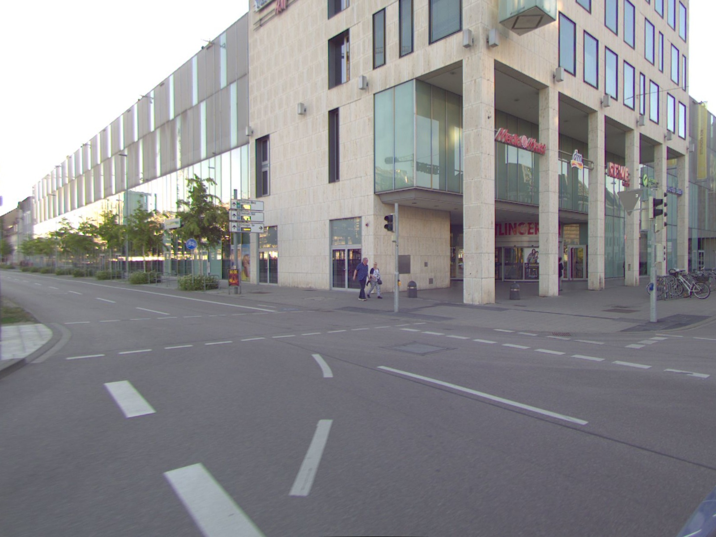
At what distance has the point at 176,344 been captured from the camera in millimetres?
8154

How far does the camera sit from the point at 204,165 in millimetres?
34913

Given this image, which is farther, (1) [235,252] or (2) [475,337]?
(1) [235,252]

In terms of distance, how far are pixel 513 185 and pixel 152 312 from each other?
18.3m

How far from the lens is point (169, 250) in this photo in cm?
4057

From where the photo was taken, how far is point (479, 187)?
16.5 meters

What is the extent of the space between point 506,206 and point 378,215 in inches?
308

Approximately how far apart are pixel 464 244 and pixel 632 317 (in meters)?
6.24

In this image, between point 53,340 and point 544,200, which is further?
point 544,200

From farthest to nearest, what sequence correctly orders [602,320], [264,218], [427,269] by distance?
[264,218]
[427,269]
[602,320]

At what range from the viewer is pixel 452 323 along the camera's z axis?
1145 cm

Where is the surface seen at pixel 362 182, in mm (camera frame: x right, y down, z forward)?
(241, -3965, 21231)

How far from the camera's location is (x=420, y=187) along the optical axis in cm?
1919

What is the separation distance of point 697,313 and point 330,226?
623 inches

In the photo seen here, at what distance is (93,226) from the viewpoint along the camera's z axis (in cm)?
4152

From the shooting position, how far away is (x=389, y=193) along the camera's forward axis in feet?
67.1

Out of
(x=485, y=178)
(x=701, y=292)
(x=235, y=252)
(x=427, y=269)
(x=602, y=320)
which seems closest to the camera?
(x=602, y=320)

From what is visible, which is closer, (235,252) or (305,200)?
(305,200)

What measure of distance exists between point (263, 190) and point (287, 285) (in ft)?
22.3

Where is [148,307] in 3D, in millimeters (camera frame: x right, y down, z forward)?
(-7195, 1279, 15618)

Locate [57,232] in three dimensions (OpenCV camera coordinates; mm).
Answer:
(-36324, -4240, 55365)

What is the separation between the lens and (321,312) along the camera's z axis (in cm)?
1473

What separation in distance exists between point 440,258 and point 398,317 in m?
11.5
